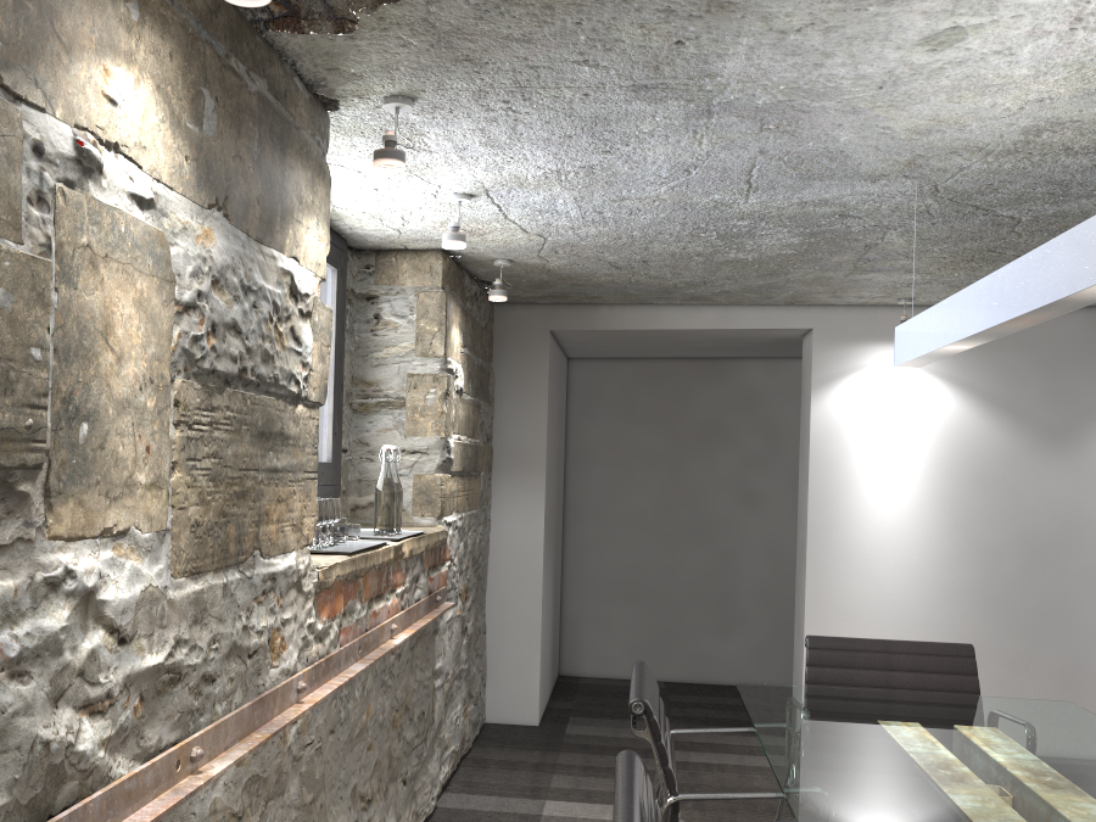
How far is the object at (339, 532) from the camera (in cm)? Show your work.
Opposite edges: (314, 534), (360, 528)
True span: about 13.6 cm
Span in pixels = sqrt((360 - 314)^2 + (534 - 528)^2) = 46 px
Focal length: about 1080 px
Depth = focal length * true span / span in pixels = 1080 * 13.6 / 46 = 319.3 cm
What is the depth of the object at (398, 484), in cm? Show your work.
Opposite edges: (398, 446), (397, 532)
True span: about 29.1 cm
Span in pixels = sqrt((398 - 397)^2 + (532 - 446)^2) = 86 px
Depth = focal length * true span / span in pixels = 1080 * 29.1 / 86 = 365.4 cm
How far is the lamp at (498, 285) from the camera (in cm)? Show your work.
Opposite edges: (501, 258), (496, 302)
True span: about 18.1 cm
Span in pixels = sqrt((501 - 496)^2 + (302 - 258)^2) = 44 px
Depth = focal length * true span / span in pixels = 1080 * 18.1 / 44 = 444.3 cm
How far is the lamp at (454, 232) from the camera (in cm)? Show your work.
Opposite edges: (463, 191), (452, 252)
True span: about 18.9 cm
Span in pixels = sqrt((463 - 452)^2 + (252 - 191)^2) = 62 px
Depth = focal length * true span / span in pixels = 1080 * 18.9 / 62 = 329.2 cm
